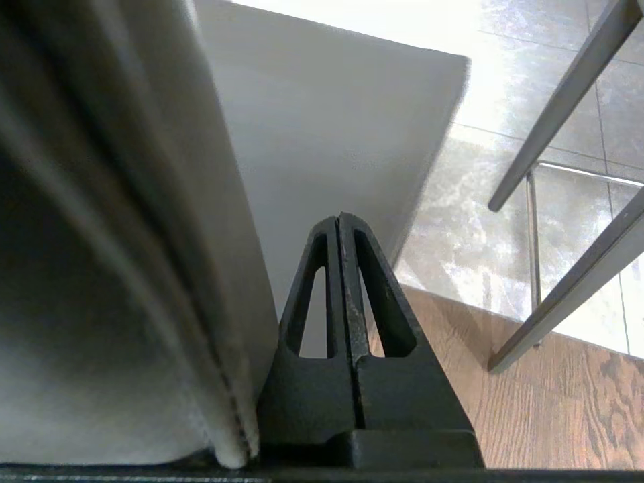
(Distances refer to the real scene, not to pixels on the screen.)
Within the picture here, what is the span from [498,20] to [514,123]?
0.65 metres

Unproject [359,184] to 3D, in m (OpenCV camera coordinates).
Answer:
(0.023, -0.037, 0.282)

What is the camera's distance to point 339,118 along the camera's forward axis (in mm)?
323

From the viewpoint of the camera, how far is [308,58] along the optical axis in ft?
1.20

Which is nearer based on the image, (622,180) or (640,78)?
(622,180)

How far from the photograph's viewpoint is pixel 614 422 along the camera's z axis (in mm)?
796

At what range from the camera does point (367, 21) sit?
1642mm

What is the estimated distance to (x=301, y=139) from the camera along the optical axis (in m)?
0.31

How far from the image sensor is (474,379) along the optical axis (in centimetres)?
82.8

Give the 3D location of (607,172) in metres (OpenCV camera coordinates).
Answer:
(0.771, -0.186, 1.205)

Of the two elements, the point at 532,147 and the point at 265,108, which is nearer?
the point at 265,108

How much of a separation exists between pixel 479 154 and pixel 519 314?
495 mm

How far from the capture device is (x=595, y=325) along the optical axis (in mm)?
914

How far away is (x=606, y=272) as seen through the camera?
22.84 inches

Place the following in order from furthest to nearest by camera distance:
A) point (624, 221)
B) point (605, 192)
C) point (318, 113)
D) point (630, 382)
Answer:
point (605, 192) > point (630, 382) > point (624, 221) > point (318, 113)

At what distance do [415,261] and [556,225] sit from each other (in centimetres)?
38.3

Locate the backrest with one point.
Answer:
(139, 234)

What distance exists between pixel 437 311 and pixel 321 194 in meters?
0.69
